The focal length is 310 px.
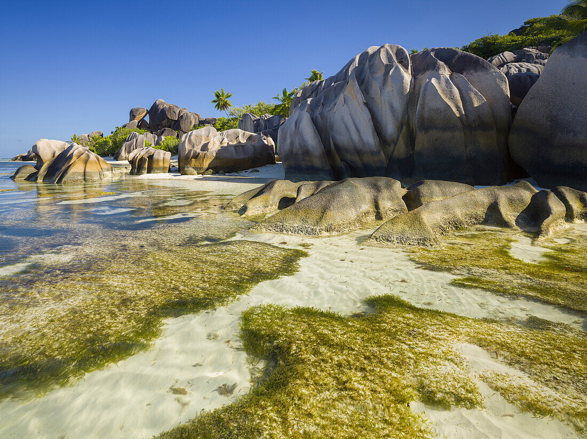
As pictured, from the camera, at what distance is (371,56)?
1165 cm

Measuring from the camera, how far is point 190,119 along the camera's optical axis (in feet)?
182

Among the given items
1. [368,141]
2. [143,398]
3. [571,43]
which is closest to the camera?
[143,398]

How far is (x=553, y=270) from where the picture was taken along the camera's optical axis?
338 centimetres

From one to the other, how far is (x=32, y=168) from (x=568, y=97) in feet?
91.4

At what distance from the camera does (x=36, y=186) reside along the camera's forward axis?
613 inches

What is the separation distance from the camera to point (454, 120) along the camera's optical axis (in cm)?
920

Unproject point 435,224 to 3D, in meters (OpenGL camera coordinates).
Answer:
(2.32, -0.07, -5.01)

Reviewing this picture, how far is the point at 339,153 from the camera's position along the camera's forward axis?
483 inches

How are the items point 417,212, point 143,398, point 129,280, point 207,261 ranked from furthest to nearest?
point 417,212, point 207,261, point 129,280, point 143,398

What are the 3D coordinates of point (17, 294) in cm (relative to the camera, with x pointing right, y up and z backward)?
(-271, -74, -301)

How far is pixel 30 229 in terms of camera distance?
589 centimetres

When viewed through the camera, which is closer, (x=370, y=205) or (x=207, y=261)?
(x=207, y=261)

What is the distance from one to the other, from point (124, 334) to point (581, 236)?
614cm

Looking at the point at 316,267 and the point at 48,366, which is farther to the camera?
the point at 316,267

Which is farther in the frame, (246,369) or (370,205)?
(370,205)

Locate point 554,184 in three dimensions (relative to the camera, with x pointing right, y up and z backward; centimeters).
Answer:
(677, 91, -794)

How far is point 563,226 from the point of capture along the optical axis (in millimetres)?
5094

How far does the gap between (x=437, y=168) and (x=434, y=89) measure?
2404 mm

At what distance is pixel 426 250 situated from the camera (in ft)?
13.8

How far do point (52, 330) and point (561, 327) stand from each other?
3.88 m

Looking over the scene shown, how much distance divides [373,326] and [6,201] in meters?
12.8

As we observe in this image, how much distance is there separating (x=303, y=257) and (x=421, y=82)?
8607 millimetres
